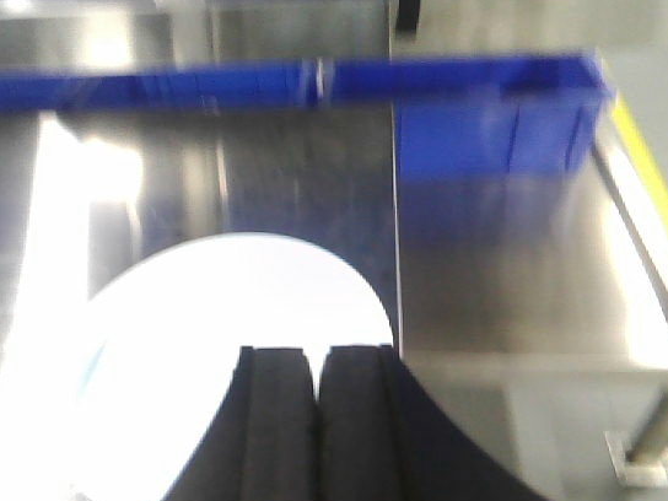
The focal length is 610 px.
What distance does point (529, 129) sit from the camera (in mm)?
1056

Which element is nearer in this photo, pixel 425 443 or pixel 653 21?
pixel 425 443

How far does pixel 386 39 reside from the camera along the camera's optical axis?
0.503 m

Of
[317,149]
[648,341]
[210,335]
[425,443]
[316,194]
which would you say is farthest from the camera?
[648,341]

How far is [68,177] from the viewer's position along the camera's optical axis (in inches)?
19.87

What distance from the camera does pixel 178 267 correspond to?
1.283 ft

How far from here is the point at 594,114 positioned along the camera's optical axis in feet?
3.378

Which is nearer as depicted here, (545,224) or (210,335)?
(210,335)

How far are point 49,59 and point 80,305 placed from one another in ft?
0.885

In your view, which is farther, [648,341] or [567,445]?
[567,445]

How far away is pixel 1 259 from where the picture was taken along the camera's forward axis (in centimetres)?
43.4

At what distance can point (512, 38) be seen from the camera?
1.633 feet

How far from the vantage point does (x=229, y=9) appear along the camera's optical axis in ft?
1.617

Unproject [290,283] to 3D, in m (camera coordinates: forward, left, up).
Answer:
(0.390, 0.028, -0.021)

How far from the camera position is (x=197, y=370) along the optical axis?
35.1cm

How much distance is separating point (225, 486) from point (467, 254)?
36.90 inches

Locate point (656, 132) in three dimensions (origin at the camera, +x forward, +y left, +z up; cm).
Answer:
(188.3, -96.7, 35.8)

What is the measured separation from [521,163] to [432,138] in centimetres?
17.2

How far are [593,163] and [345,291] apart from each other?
2.990 feet

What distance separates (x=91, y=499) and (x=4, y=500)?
4.4 cm

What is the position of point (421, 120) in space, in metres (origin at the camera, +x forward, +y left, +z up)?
(1.050, -0.151, 0.222)

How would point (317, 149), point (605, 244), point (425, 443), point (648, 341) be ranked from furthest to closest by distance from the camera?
point (605, 244) → point (648, 341) → point (317, 149) → point (425, 443)

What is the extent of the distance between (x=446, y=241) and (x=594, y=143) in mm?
381
